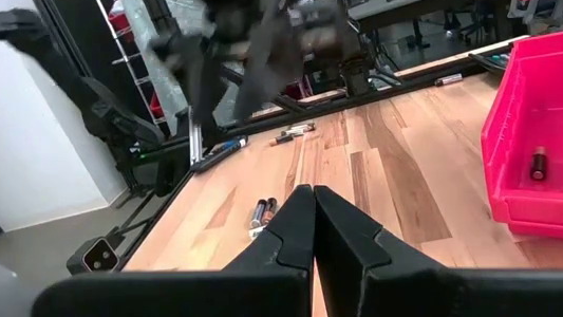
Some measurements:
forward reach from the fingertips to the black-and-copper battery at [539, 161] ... 23.7 centimetres
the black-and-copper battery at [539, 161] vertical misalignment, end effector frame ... down: 9.3 centimetres
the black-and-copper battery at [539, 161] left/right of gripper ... right
